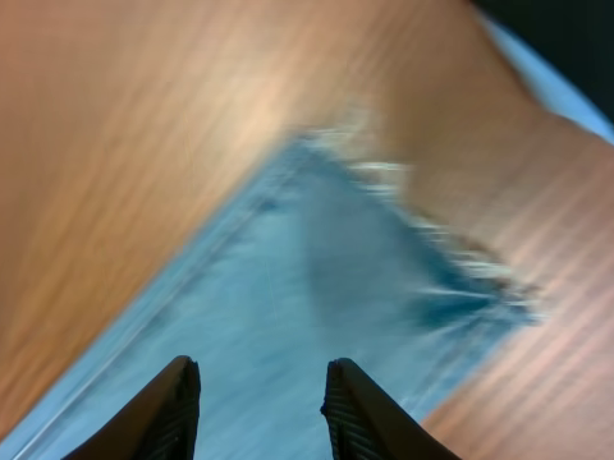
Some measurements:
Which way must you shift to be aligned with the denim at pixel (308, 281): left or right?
Right.

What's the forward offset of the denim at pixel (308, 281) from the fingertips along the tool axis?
~9.2 cm.

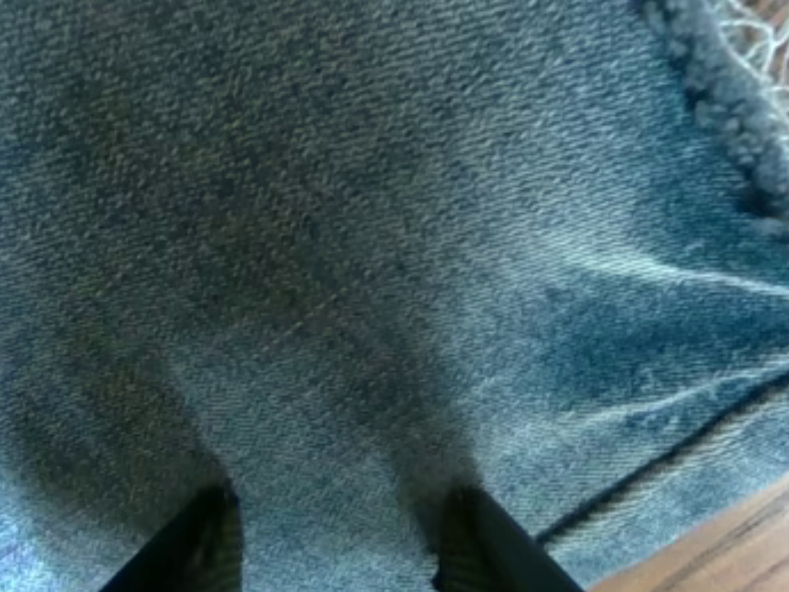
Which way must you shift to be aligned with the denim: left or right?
Left.

